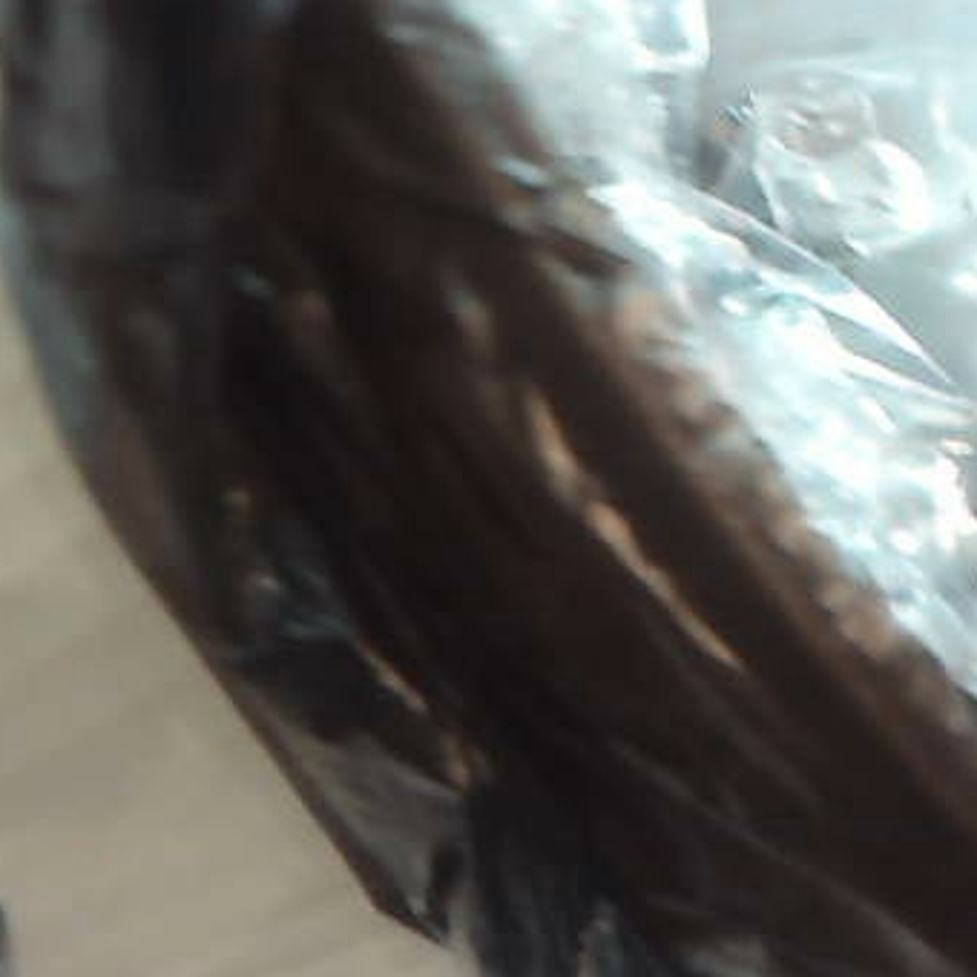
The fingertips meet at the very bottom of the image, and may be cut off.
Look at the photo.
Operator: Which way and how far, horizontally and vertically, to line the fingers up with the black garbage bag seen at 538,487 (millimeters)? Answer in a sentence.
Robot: Translate 19mm to the right and 23mm up.
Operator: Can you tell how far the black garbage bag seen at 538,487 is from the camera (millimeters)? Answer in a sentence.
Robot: That's 107mm.
